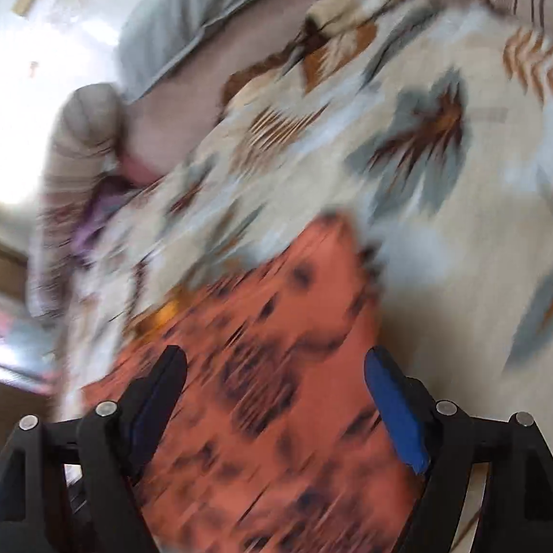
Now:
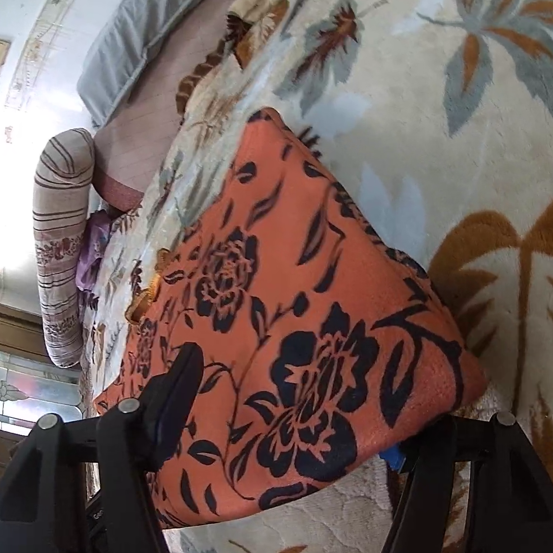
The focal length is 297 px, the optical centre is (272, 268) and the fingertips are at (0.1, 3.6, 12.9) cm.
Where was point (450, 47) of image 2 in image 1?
out of view
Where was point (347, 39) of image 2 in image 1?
[448, 145]
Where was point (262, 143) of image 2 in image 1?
[330, 258]
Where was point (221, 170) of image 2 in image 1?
[262, 223]
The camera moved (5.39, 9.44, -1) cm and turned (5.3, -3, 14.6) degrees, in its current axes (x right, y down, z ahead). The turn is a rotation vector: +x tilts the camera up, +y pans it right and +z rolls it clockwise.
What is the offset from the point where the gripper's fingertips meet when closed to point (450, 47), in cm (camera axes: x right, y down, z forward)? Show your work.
Same point in image 1: out of view, so can't triangulate
Estimated depth: about 11.7 cm
Right of the camera: about 10.8 cm
Down from the camera: about -13.4 cm
From the fingertips = (right, down, depth) - fingertips = (10.8, -13.4, 11.7) - (0.1, 3.6, 12.9) = (10.7, -17.0, -1.2) cm
If I closed now, would that point be between the fingertips? no
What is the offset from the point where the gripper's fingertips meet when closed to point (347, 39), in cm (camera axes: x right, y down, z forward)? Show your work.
Same point in image 1: (448, 145)
Lens distortion: too large to triangulate
Estimated depth: about 20.3 cm
Right of the camera: about 6.8 cm
Down from the camera: about -20.7 cm
From the fingertips = (right, down, depth) - fingertips = (6.8, -20.7, 20.3) - (0.1, 3.6, 12.9) = (6.7, -24.3, 7.4) cm
If I closed now, would that point be between the fingertips? no
